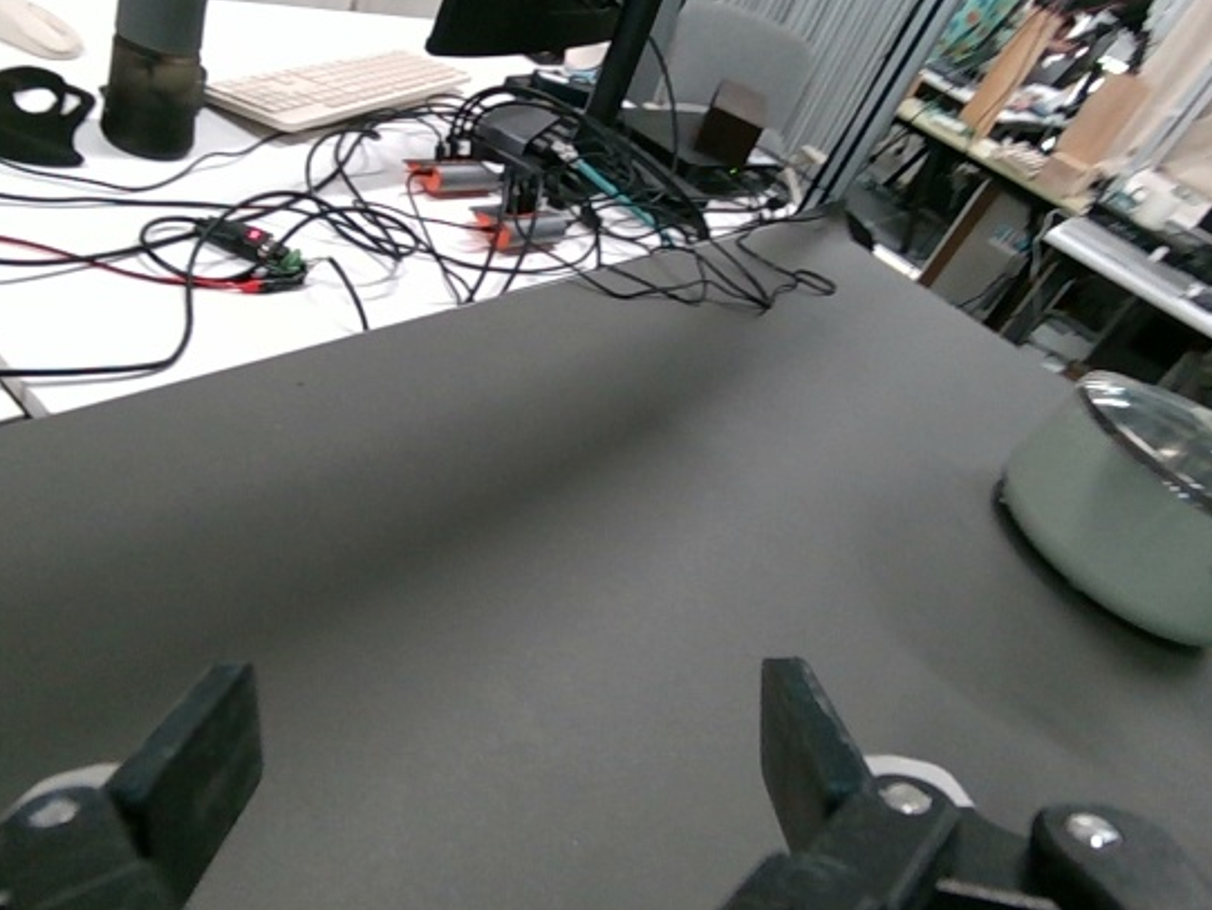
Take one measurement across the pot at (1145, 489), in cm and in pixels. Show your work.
Actual size: about 20.9 cm
Edge pixels: (1125, 616), (1166, 394)
Size in pixels = sqrt((1166 - 1125)^2 + (616 - 394)^2) = 226 px
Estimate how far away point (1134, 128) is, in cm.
242.3
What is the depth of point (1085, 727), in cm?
62.9
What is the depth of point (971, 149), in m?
2.518
